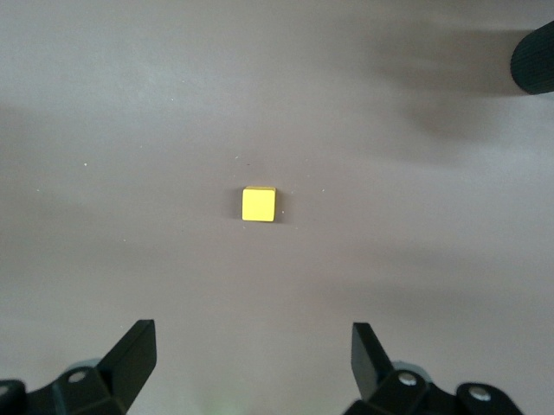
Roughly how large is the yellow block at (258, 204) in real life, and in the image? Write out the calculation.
Actual span ≈ 5.3 cm
Endpoints: (258, 221), (259, 187)
Apparent span = √((259 - 258)² + (221 - 187)²) = 34 px
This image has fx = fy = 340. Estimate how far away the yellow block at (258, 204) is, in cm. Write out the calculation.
Depth = focal length × actual span / apparent span = 340 × 5.3 / 34 = 53.0 cm
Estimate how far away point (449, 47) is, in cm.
51.6
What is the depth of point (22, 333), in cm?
64.0
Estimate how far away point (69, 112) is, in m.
0.562
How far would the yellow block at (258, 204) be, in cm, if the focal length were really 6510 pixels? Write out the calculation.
Depth = focal length × actual span / apparent span = 6510 × 5.3 / 34 = 1014.8 cm
